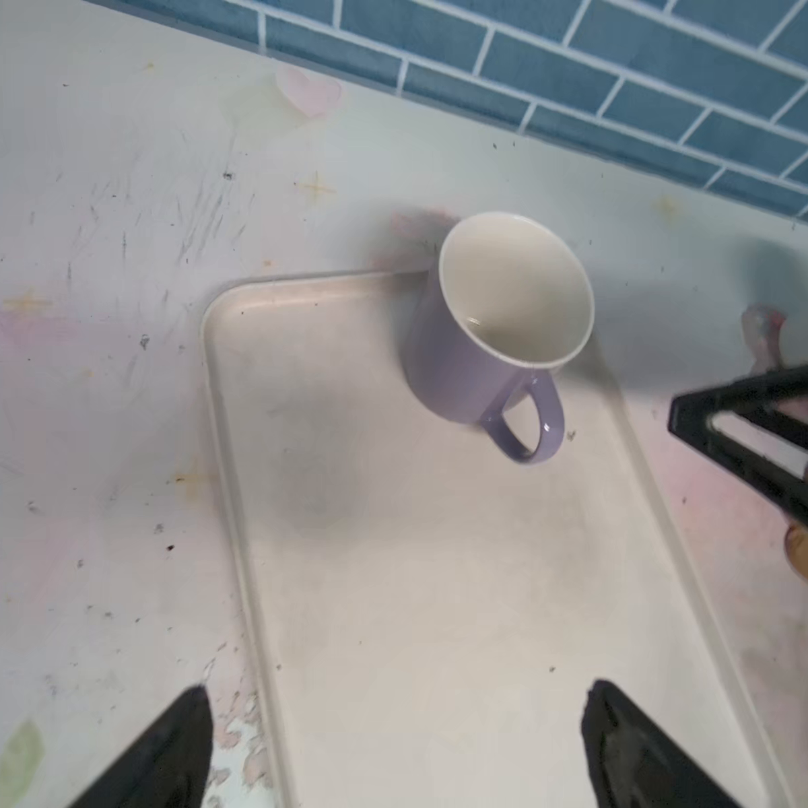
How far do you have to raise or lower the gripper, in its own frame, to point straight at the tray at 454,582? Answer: 104 mm down
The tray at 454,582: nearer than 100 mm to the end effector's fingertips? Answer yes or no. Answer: No
